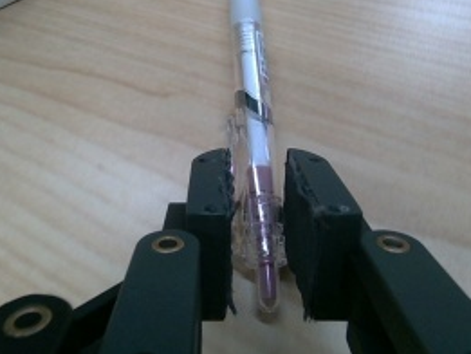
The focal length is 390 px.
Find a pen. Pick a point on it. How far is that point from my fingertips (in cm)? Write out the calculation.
Where the fingertips would meet: pixel (255, 181), depth ≈ 11.2 cm
Pen: pixel (258, 244), depth ≈ 8.7 cm
Ahead = object depth - fingertip depth = 8.7 - 11.2 = -2.5 cm
Right of the fingertips ≈ -0.1 cm
Down from the fingertips ≈ 1.2 cm
Straight-line distance = √(ahead² + right² + down²) = √((-2.5)² + (-0.1)² + 1.2²) = 2.8 cm
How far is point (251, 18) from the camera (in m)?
0.145
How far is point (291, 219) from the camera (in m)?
0.084
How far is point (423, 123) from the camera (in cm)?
12.7
